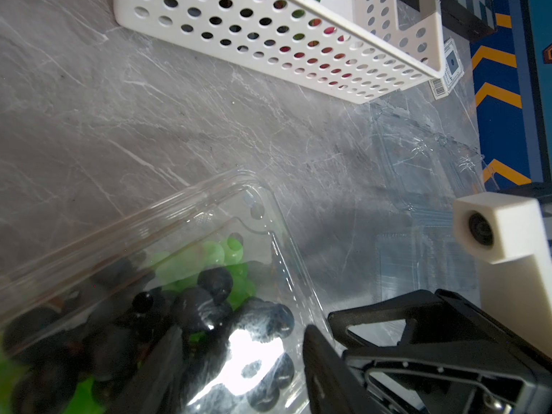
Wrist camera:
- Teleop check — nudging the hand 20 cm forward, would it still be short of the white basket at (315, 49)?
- no
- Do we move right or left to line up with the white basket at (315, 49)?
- In this image, the white basket at (315, 49) sits on the gripper's right.
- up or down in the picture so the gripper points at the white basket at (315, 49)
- In my own camera frame, to point at the white basket at (315, 49) I have to go up.
